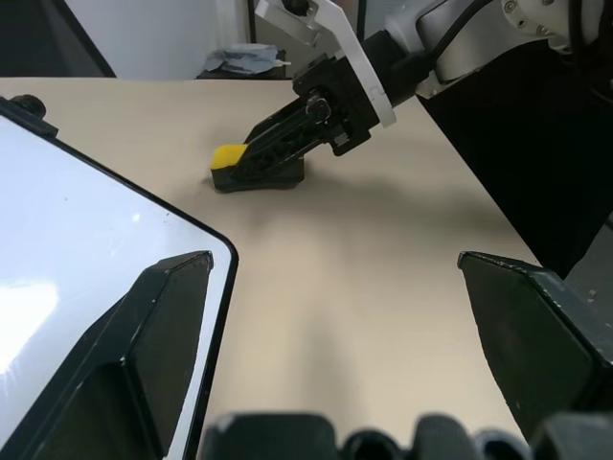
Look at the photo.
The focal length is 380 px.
The depth at the eraser at (230, 157) is twenty-nine centimetres.
Between the surface at (335, 109) and the surface at (466, 273), the one more in the foreground is the surface at (466, 273).
In this image, the depth of the surface at (119, 192) is roughly seventeen centimetres.
Between the surface at (166, 238) and the surface at (350, 61), the one that lies farther from the camera is the surface at (350, 61).
The estimated depth of the surface at (355, 75) from the camera is twenty-three centimetres.
The surface at (287, 181) lies at roughly thirty centimetres from the camera.
The actual distance between the surface at (119, 192) and the eraser at (230, 157) is close to thirteen centimetres.
